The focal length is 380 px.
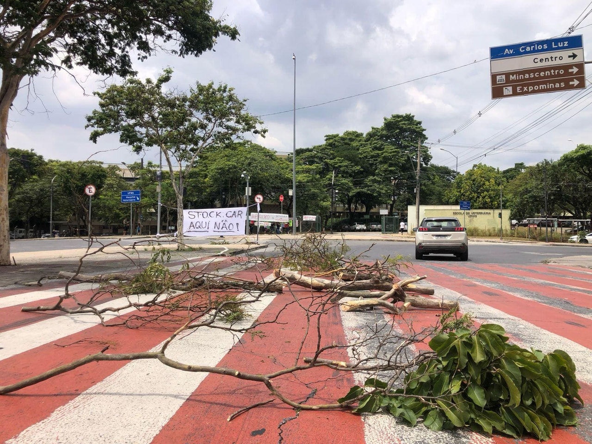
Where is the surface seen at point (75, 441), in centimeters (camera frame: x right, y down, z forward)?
(-132, 132, 226)

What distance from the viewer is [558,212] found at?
6144 centimetres

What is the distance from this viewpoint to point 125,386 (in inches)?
118

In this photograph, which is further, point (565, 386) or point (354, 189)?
point (354, 189)

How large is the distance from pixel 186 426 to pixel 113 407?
2.06 feet

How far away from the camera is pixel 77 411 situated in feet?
8.55

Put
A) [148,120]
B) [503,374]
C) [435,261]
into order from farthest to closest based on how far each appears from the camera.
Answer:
1. [148,120]
2. [435,261]
3. [503,374]

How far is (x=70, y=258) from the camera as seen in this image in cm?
1384

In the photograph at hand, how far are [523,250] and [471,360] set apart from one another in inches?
854

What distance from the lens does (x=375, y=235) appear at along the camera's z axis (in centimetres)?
4131

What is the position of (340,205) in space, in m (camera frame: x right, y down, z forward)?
(7.63, -2.92, 65.19)

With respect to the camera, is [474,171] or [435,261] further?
[474,171]

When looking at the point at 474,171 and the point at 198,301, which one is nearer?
the point at 198,301

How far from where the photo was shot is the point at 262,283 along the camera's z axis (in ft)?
21.2

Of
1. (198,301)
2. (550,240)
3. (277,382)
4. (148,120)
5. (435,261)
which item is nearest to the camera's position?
(277,382)

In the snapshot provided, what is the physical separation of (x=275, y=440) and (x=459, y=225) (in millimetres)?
12994

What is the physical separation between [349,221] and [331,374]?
197 feet

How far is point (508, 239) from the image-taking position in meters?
36.3

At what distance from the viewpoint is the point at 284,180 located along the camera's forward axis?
48.2m

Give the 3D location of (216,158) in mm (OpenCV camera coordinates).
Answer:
(-9991, -7964, 47250)

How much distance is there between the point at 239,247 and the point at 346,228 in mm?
43415

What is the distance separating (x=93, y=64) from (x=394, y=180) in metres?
49.6

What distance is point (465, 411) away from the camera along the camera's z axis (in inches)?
94.7
